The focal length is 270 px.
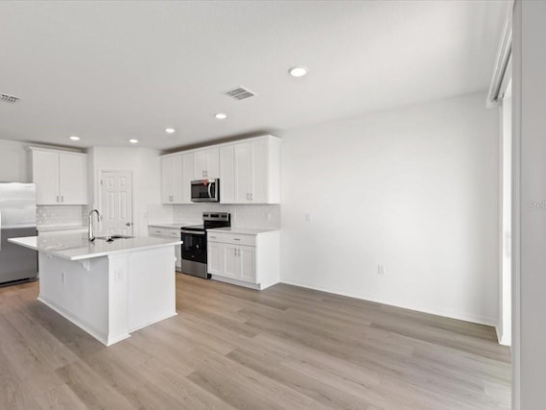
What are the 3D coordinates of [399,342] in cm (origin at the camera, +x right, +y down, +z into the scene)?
(123, 133, 269)

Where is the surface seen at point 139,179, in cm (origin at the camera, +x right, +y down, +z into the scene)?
(-289, -56, 591)

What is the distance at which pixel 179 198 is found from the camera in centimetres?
583

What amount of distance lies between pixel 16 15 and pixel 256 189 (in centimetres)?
330

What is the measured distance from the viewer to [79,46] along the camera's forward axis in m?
2.08

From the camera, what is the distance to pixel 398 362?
92.7 inches

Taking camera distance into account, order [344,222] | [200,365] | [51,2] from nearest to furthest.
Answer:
[51,2]
[200,365]
[344,222]

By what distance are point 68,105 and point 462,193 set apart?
4766 mm

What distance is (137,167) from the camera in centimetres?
589

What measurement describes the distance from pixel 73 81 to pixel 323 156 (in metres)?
3.16

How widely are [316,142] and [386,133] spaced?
104 cm

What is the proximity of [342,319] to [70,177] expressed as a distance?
5767 millimetres

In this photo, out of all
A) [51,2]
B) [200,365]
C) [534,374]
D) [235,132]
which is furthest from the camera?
[235,132]

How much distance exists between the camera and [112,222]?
18.8ft

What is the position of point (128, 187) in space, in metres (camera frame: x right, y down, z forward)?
(-3.10, -0.37, 5.83)

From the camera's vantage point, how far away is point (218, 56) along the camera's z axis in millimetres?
2246

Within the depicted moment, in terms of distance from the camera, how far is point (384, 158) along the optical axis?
144 inches

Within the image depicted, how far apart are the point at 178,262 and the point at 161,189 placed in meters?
1.82

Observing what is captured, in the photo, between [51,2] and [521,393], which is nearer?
[521,393]

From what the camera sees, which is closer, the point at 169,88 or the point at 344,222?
the point at 169,88

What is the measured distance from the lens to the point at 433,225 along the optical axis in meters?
3.34

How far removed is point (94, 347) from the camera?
257 centimetres

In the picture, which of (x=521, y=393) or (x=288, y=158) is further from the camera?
(x=288, y=158)
